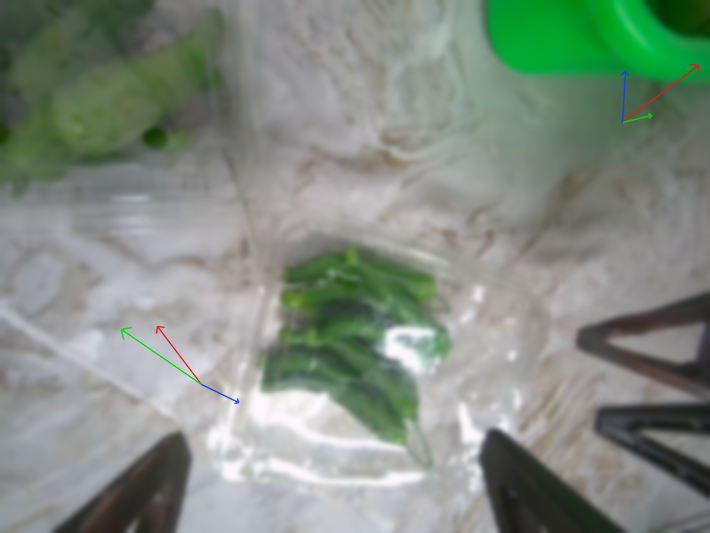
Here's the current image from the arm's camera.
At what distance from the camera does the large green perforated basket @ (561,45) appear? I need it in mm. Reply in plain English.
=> In camera coordinates, the large green perforated basket @ (561,45) has a depth of 179 mm.
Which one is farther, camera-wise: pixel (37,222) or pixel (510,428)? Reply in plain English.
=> Between pixel (510,428) and pixel (37,222), the one that lies farther from the camera is pixel (510,428).
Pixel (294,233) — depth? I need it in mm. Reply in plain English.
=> Pixel (294,233) appears at a camera distance of 194 mm.
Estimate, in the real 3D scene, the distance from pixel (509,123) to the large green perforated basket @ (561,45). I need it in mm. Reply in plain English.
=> The large green perforated basket @ (561,45) lies at a distance from pixel (509,123) of about 57 mm.
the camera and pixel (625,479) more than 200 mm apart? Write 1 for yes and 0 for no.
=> 1
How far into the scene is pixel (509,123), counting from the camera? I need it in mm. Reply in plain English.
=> The distance between the lens and pixel (509,123) is 234 mm.
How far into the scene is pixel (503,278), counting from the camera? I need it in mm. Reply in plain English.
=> The camera sees pixel (503,278) at a depth of 256 mm.
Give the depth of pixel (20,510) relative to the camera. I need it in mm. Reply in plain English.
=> Relative to the camera, pixel (20,510) sits at a depth of 164 mm.
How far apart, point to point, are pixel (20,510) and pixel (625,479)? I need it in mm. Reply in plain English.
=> The estimated distance from pixel (625,479) to pixel (20,510) is 556 mm.
